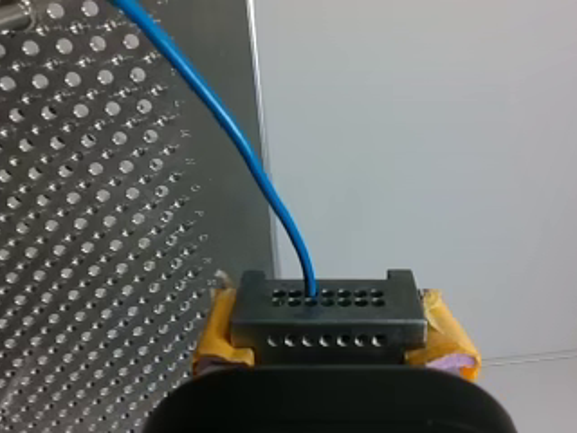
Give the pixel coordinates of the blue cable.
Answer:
(235, 132)

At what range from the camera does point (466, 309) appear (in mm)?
1266

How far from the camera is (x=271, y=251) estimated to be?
412 millimetres

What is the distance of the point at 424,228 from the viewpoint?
1.155m

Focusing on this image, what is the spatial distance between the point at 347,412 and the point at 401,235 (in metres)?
1.110

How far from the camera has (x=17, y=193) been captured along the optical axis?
0.383 m

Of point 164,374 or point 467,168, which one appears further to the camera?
point 467,168

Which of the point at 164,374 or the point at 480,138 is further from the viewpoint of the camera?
the point at 480,138

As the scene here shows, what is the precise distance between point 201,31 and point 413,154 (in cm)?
78.8

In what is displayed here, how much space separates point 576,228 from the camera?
46.30 inches

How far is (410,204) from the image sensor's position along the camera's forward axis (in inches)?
44.20

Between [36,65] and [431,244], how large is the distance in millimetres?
968

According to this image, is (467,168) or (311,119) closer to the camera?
(311,119)

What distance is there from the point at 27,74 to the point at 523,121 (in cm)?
94.1

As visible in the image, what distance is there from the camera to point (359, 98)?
1.006 meters

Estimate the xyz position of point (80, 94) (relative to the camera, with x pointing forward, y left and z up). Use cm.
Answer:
(35.4, 13.1, 7.7)

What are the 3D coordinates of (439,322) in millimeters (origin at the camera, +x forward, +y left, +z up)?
(118, -33, -23)

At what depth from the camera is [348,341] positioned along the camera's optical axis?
0.114m
